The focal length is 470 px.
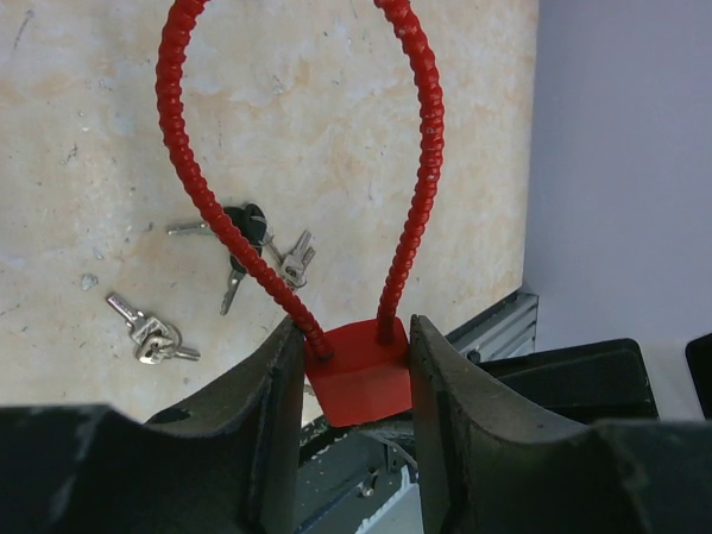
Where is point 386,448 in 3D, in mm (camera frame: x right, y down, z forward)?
(32, 187, 476)

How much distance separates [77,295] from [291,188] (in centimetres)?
15.6

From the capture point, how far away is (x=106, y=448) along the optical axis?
3.8 cm

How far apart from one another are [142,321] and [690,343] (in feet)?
0.909

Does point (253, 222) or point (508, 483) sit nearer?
point (508, 483)

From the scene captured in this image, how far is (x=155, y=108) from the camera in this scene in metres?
0.255

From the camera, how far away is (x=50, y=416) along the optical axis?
3.4 cm

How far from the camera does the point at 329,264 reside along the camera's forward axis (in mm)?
381

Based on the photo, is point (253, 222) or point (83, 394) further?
point (253, 222)

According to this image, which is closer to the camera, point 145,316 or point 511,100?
point 145,316

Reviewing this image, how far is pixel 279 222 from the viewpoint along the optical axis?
0.334 metres

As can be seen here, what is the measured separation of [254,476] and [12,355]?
0.694ft

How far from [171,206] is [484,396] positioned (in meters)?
0.237

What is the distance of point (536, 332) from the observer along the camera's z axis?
767 millimetres

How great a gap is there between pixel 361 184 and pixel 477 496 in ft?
1.143

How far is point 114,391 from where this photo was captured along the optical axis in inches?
10.34

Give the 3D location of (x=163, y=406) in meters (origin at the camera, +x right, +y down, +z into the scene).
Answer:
(-0.120, 0.087, 0.288)

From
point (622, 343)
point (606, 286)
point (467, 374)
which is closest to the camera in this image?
point (467, 374)

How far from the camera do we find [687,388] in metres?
0.195

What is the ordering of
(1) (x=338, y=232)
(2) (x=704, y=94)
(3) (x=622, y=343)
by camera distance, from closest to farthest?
(3) (x=622, y=343), (1) (x=338, y=232), (2) (x=704, y=94)

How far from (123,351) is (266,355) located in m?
0.194

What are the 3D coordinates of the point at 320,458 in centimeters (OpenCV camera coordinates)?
(-3.1, 16.8, 40.7)

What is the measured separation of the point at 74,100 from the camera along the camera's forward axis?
0.225 m
